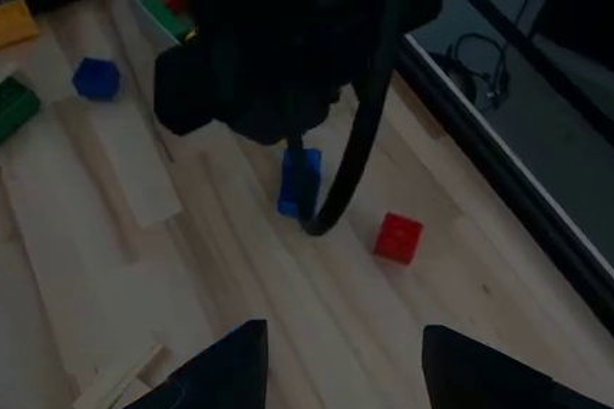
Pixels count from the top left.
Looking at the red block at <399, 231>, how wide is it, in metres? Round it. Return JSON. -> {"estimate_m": 0.03}
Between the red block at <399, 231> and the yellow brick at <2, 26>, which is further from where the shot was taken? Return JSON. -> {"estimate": "yellow brick"}
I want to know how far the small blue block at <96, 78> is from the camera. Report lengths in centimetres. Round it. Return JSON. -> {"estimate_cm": 44}
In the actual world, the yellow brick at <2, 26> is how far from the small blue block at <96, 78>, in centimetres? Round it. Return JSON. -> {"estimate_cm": 13}
